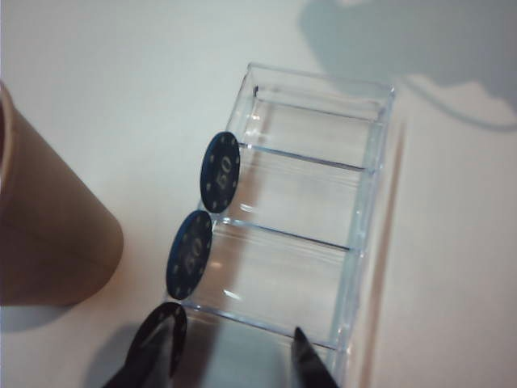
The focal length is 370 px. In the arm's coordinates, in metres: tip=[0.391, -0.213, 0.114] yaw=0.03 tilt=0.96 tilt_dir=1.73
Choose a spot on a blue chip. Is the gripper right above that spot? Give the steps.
Blue chip: pixel (221, 162)
Going straight down, the gripper lands at: (270, 353)
Offset right in the picture ~ -0.019 m
Offset up in the picture ~ 0.078 m
Picture right, in the arm's axes = (cos(yaw), sin(yaw)) = (cos(0.03), sin(0.03)) = (1.000, 0.030)
Picture up, in the arm's axes = (-sin(yaw), cos(yaw)) = (-0.030, 1.000)
Move = offset right * picture right + offset up * picture up = -0.019 * (1.000, 0.030) + 0.078 * (-0.030, 1.000) = (-0.021, 0.077) m
Goal = tip + move = (0.391, -0.213) + (-0.021, 0.077) = (0.370, -0.136) m
Distance to move = sqrt((-0.021)**2 + 0.077**2) = 0.080 m
Lined up (within 0.02 m)? 0.080 >= 0.02, so no
